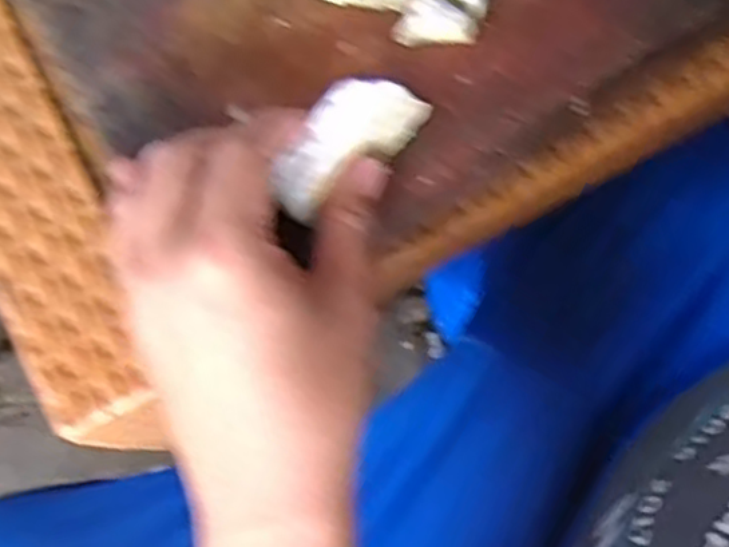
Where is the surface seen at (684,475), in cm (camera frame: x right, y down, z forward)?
(12.9, 8.2, 35.8)

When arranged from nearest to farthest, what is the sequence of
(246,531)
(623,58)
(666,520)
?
(246,531), (666,520), (623,58)

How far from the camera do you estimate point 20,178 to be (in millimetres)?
426

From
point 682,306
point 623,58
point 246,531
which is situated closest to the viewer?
point 246,531

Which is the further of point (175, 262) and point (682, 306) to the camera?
point (682, 306)

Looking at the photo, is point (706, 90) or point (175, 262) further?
point (706, 90)

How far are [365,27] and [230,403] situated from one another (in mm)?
187

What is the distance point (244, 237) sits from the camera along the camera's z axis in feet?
1.031

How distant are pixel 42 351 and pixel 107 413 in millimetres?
42

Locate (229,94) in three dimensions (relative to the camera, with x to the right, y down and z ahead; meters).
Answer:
(-0.059, -0.079, 0.399)

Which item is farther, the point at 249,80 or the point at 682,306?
the point at 682,306

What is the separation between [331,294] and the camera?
0.332 m

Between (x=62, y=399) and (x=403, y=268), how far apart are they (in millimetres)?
162

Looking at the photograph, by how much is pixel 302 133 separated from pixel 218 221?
0.212 ft

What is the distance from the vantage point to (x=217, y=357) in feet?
1.026

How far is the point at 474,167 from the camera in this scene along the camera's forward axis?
38.2cm

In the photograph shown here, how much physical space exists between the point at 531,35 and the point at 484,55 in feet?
0.076

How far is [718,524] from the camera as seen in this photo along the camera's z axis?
321 millimetres

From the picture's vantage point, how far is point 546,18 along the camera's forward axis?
1.305 ft

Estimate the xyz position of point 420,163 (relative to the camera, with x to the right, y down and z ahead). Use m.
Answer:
(0.024, -0.046, 0.377)

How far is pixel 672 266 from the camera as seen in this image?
1.645 ft

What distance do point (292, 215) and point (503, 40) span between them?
0.415 ft

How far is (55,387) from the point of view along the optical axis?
0.404 meters
